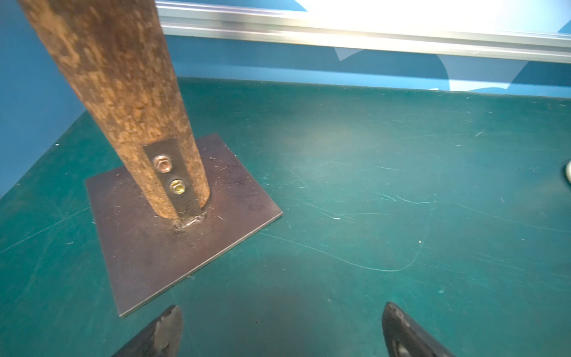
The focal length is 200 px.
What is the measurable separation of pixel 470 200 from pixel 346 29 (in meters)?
0.260

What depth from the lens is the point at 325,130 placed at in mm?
270

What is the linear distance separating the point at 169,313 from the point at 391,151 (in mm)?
271

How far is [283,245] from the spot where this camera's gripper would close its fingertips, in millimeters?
78

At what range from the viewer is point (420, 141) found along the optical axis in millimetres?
270

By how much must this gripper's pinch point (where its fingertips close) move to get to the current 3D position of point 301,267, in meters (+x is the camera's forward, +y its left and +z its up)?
(0.067, -0.016, -0.006)

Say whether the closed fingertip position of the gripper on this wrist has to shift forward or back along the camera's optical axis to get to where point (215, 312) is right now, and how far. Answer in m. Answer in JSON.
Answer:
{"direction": "forward", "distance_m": 0.045}

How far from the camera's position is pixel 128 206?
0.182 m

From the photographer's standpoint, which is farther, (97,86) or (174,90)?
(174,90)

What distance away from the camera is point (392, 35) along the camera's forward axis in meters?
0.292

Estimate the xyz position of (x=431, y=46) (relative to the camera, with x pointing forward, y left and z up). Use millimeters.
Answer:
(298, -223, 206)

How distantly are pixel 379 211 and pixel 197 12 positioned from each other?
32.1 cm

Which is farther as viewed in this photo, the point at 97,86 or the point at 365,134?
the point at 365,134

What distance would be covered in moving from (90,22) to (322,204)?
182 mm

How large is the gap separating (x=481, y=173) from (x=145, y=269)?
366 millimetres

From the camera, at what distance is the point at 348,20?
0.923ft

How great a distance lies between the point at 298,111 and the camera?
0.962 ft

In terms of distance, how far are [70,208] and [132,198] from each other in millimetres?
53

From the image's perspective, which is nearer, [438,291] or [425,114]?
[438,291]

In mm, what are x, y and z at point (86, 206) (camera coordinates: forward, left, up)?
(182, 178, -10)

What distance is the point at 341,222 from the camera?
0.623 feet

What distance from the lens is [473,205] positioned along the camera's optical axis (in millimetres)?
213

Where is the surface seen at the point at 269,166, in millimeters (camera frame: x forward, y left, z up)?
(225, 13, 29)

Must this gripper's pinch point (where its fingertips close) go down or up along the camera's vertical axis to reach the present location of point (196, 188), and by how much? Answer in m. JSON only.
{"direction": "up", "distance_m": 0.055}

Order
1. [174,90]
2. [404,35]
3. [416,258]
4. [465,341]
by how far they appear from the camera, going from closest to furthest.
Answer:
[174,90] < [465,341] < [416,258] < [404,35]

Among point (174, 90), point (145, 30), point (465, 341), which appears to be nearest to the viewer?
point (145, 30)

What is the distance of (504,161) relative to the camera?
259 mm
